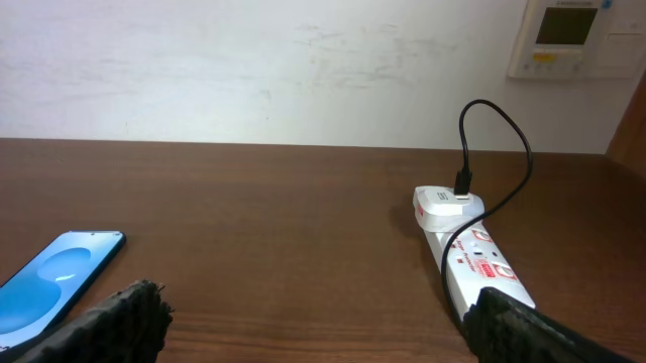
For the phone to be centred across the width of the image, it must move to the right.
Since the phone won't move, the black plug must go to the left in the image to meet it.
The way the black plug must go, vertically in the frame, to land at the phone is down.
